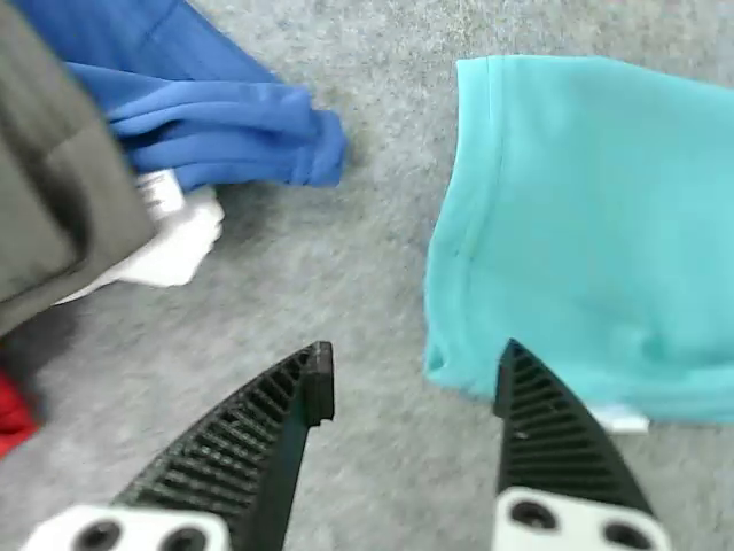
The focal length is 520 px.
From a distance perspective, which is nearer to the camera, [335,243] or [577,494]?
[577,494]

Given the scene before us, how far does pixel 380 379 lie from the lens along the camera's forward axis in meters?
0.212

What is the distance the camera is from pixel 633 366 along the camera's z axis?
208 millimetres

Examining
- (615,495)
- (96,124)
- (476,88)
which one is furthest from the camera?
(476,88)

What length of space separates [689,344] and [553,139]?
3.87 inches

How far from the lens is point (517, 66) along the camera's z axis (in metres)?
0.200

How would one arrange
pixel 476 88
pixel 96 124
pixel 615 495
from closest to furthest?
1. pixel 615 495
2. pixel 96 124
3. pixel 476 88

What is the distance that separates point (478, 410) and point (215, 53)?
176 millimetres

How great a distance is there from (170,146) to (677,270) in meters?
0.196

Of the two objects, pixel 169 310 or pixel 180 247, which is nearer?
pixel 180 247

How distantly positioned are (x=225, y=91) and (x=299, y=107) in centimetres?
2.4

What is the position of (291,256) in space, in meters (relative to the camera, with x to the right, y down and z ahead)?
(-0.025, -0.006, 0.211)

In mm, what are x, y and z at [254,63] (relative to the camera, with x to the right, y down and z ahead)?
(-40, -82, 207)

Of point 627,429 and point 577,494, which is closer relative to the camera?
point 577,494

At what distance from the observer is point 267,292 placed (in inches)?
8.26

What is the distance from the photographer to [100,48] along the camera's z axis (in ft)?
0.622

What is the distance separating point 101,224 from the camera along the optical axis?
15.4 cm

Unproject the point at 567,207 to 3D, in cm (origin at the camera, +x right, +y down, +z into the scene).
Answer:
(8.3, -2.5, 20.5)

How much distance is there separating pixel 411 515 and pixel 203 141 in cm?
16.5

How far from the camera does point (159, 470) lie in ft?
0.287

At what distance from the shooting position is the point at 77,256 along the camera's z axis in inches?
6.03

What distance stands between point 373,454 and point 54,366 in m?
0.130

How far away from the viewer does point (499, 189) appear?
0.201m
